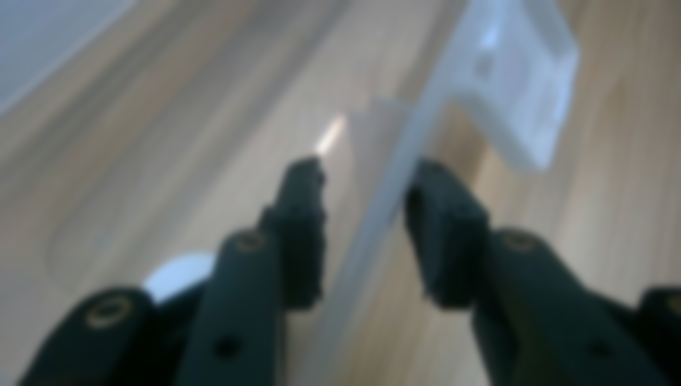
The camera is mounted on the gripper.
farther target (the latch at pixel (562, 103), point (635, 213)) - point (635, 213)
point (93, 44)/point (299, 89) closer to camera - point (299, 89)
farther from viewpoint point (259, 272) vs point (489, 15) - point (489, 15)
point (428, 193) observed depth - 3.5 in
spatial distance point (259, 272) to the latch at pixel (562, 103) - 5.3 in
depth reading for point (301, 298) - 3.2 in
